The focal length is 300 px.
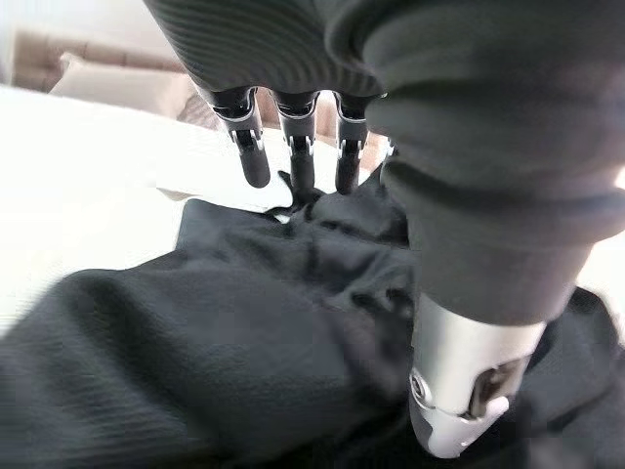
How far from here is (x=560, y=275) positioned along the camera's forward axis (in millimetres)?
58

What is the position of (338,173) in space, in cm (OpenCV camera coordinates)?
(1.0, -4.0, 15.6)

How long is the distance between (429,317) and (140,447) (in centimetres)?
8.5

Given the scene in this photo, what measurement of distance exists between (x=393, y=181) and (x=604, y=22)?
36 mm

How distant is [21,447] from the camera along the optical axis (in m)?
0.084

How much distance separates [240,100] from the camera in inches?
4.17

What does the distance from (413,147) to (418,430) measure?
0.077 m

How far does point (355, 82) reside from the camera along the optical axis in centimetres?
7.8

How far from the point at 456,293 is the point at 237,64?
7.3 centimetres

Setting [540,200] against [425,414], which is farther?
[425,414]

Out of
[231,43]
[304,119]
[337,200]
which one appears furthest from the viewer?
[337,200]

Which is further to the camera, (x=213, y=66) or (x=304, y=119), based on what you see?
(x=304, y=119)

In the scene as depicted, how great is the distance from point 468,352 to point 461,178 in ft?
0.129

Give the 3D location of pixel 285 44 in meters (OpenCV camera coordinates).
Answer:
(-0.007, -0.046, 0.068)

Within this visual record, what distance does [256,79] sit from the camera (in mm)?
80

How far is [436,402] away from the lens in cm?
7.9

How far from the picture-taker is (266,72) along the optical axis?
0.076 meters

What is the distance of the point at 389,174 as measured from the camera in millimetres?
65

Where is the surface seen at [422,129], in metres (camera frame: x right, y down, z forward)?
(0.018, -0.022, 0.054)

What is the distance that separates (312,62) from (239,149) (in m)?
0.082

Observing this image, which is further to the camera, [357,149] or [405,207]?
[357,149]

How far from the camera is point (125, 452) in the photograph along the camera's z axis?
8.3cm

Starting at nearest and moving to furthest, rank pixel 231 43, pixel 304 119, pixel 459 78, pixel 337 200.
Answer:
pixel 459 78 → pixel 231 43 → pixel 304 119 → pixel 337 200
